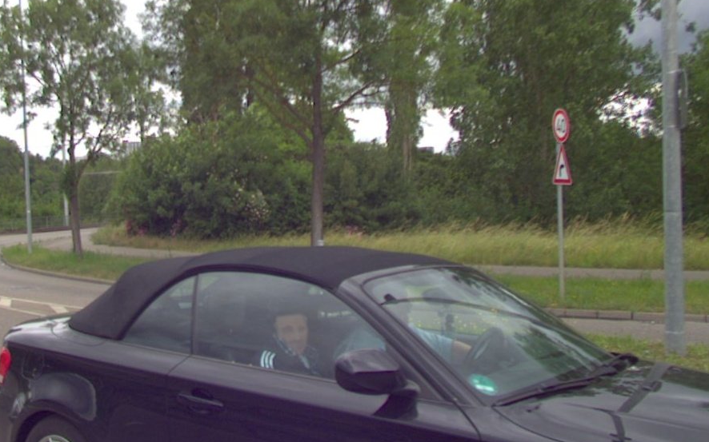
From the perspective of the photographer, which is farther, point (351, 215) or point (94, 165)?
point (351, 215)

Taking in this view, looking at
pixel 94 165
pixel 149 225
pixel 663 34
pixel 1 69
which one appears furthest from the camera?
pixel 149 225

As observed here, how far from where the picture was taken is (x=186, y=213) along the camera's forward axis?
3483 centimetres

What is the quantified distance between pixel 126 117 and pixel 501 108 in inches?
874

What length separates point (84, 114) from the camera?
2419cm

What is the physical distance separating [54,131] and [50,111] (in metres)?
3.19

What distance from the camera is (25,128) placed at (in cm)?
2649

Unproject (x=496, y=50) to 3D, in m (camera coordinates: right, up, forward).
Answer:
(7.31, 8.87, 45.28)

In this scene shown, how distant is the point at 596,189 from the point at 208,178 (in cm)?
1899

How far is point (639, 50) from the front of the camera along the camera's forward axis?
132ft

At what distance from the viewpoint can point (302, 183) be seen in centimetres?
3478

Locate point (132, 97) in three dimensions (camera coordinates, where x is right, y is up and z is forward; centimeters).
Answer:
(-704, 386, 2471)

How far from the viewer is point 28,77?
2528 cm

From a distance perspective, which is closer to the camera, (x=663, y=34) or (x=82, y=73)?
(x=663, y=34)

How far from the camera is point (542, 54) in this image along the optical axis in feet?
138

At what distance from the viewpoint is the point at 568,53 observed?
3852cm

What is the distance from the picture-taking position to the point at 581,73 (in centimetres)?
4581

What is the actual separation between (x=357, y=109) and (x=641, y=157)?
3138cm

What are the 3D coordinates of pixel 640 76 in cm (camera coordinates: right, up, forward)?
(1277, 647, 4041)

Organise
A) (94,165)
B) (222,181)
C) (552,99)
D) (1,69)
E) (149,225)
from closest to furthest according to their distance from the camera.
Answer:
1. (1,69)
2. (94,165)
3. (222,181)
4. (149,225)
5. (552,99)

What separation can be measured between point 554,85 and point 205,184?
690 inches

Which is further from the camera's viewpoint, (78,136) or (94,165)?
(94,165)

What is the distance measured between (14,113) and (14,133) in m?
0.72
